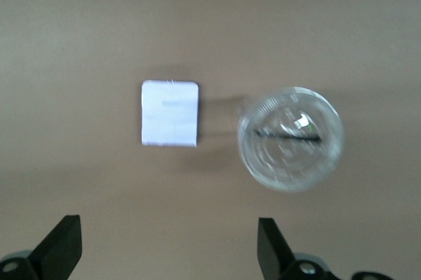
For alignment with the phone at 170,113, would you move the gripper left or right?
left
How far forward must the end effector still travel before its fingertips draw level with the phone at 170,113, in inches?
10.0
